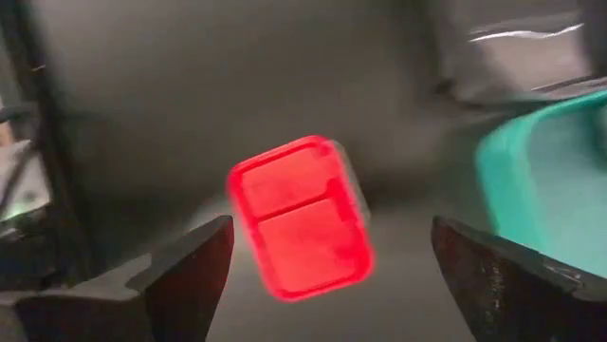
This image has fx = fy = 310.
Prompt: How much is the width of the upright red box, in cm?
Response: Approx. 4.9 centimeters.

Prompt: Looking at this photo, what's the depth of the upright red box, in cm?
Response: Approx. 13.1 centimeters.

